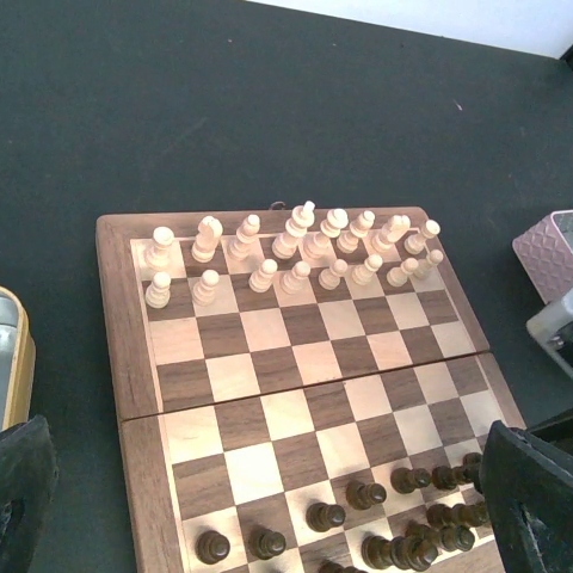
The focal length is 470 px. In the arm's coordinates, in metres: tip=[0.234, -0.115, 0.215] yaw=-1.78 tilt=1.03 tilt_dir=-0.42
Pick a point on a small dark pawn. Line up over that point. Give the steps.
Small dark pawn: pixel (213, 546)
Spot straight below the gripper: (156, 524)
Gap right in the image: about 0.026 m
Gap up in the image: about -0.011 m
Image right, in the arm's axes = (cos(yaw), sin(yaw)) = (cos(-1.78), sin(-1.78)) = (-0.208, -0.978)
Image up, in the arm's axes = (-sin(yaw), cos(yaw)) = (0.978, -0.208)
Move = gap right * image right + gap up * image up = 0.026 * (-0.208, -0.978) + (-0.011) * (0.978, -0.208) = (-0.016, -0.023) m
Goal = tip + move = (0.234, -0.115) + (-0.016, -0.023) = (0.218, -0.138) m
Distance to move = sqrt((-0.016)^2 + (-0.023)^2) = 0.028 m
Lined up before the move (within 0.02 m)? 0.028 >= 0.02, so no
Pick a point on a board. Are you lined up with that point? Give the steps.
Board: pixel (229, 468)
Spot straight below the gripper: (156, 524)
Gap right in the image: about 0.038 m
Gap up in the image: about 0.031 m
Image right, in the arm's axes = (cos(yaw), sin(yaw)) = (cos(-1.78), sin(-1.78)) = (-0.208, -0.978)
Image up, in the arm's axes = (-sin(yaw), cos(yaw)) = (0.978, -0.208)
Move = gap right * image right + gap up * image up = 0.038 * (-0.208, -0.978) + 0.031 * (0.978, -0.208) = (0.022, -0.044) m
Goal = tip + move = (0.234, -0.115) + (0.022, -0.044) = (0.256, -0.159) m
Distance to move = sqrt(0.022^2 + (-0.044)^2) = 0.049 m
Lined up (within 0.02 m)? 0.049 >= 0.02, so no
